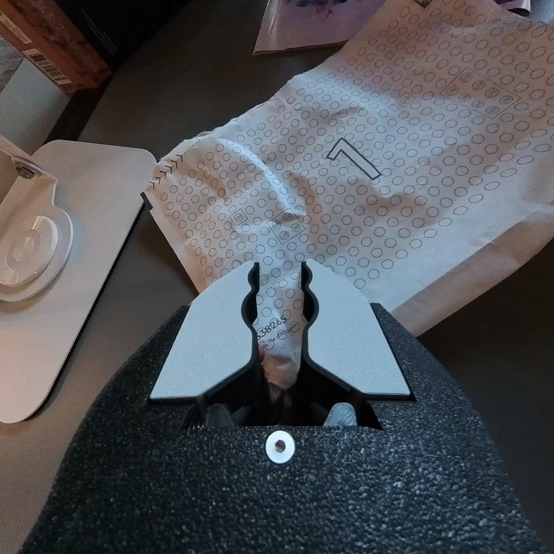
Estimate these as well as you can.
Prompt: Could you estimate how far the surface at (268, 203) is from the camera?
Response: 15.6 cm

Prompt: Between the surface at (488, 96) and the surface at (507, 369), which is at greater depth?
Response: The surface at (488, 96)

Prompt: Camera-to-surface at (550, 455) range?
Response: 9.5 cm

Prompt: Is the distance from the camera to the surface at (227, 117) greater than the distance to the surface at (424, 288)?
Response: Yes

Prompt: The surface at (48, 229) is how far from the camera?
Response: 19.9 cm

